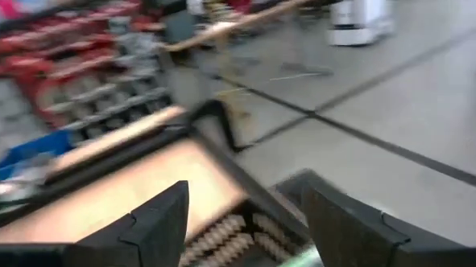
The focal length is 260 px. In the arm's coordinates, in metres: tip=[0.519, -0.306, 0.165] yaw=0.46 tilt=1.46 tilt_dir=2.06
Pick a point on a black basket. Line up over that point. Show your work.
Black basket: at (246, 244)
Spot straight below the gripper: below the picture
Gap right in the picture ≈ -0.020 m
Gap up in the picture ≈ 0.089 m
Picture right, in the arm's axes = (cos(yaw), sin(yaw)) = (cos(0.46), sin(0.46)) = (0.896, 0.444)
Picture up, in the arm's axes = (-sin(yaw), cos(yaw)) = (-0.444, 0.896)
Move = gap right × picture right + gap up × picture up = -0.020 × (0.896, 0.444) + 0.089 × (-0.444, 0.896) = (-0.057, 0.071) m
Target = tip + move = (0.519, -0.306) + (-0.057, 0.071) = (0.462, -0.235) m
Distance to move = √((-0.057)² + 0.071²) = 0.091 m
Lined up already (within 0.02 m)? 0.091 ≥ 0.02, so no
